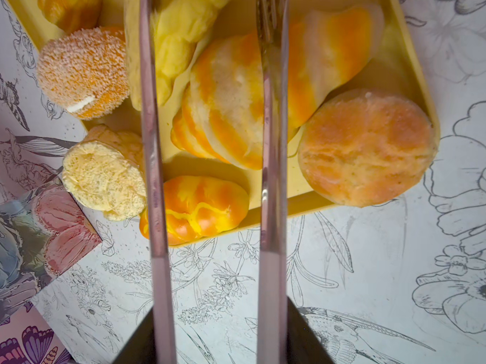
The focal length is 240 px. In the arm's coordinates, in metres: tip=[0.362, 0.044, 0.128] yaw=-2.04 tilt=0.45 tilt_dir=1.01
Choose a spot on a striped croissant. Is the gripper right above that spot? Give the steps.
Striped croissant: at (231, 114)
Spot straight below the gripper: (289, 185)
Error right in the image ≈ -0.031 m
Error up in the image ≈ 0.058 m
Image right, in the arm's axes = (cos(yaw), sin(yaw)) = (cos(-2.04), sin(-2.04)) = (-0.452, -0.892)
Image up, in the arm's axes = (-sin(yaw), cos(yaw)) = (0.892, -0.452)
Move = error right × image right + error up × image up = -0.031 × (-0.452, -0.892) + 0.058 × (0.892, -0.452) = (0.066, 0.001) m
Goal = tip + move = (0.362, 0.044) + (0.066, 0.001) = (0.428, 0.045) m
Distance to move = √(0.066² + 0.001²) = 0.066 m
Lined up (within 0.02 m)? 0.066 ≥ 0.02, so no
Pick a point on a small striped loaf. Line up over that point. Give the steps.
Small striped loaf: at (202, 205)
Spot straight below the gripper: (289, 185)
Error right in the image ≈ -0.065 m
Error up in the image ≈ -0.018 m
Image right, in the arm's axes = (cos(yaw), sin(yaw)) = (cos(-2.04), sin(-2.04)) = (-0.452, -0.892)
Image up, in the arm's axes = (-sin(yaw), cos(yaw)) = (0.892, -0.452)
Move = error right × image right + error up × image up = -0.065 × (-0.452, -0.892) + (-0.018) × (0.892, -0.452) = (0.013, 0.066) m
Goal = tip + move = (0.362, 0.044) + (0.013, 0.066) = (0.375, 0.110) m
Distance to move = √(0.013² + 0.066²) = 0.067 m
Lined up before the move (within 0.02 m)? 0.067 ≥ 0.02, so no
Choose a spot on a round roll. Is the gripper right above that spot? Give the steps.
Round roll: at (363, 147)
Spot straight below the gripper: (289, 185)
Error right in the image ≈ 0.041 m
Error up in the image ≈ 0.047 m
Image right, in the arm's axes = (cos(yaw), sin(yaw)) = (cos(-2.04), sin(-2.04)) = (-0.452, -0.892)
Image up, in the arm's axes = (-sin(yaw), cos(yaw)) = (0.892, -0.452)
Move = error right × image right + error up × image up = 0.041 × (-0.452, -0.892) + 0.047 × (0.892, -0.452) = (0.023, -0.058) m
Goal = tip + move = (0.362, 0.044) + (0.023, -0.058) = (0.385, -0.014) m
Distance to move = √(0.023² + (-0.058)²) = 0.062 m
Lined up (within 0.02 m)? 0.062 ≥ 0.02, so no
